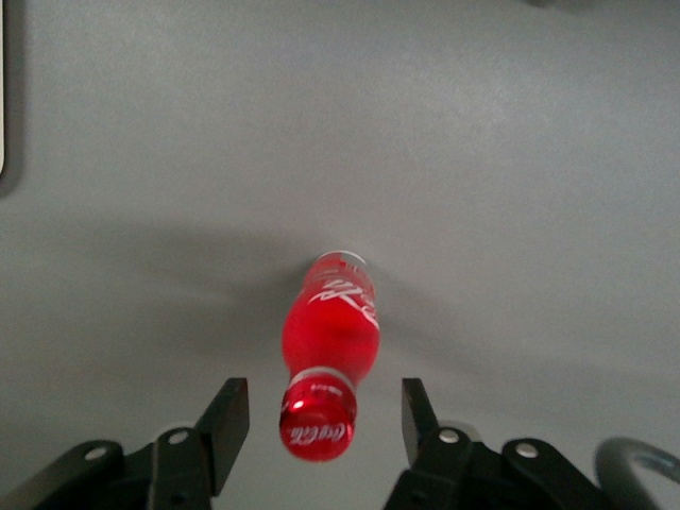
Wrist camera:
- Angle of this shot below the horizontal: 78°
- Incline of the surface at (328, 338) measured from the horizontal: 71°
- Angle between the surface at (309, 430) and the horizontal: 4°
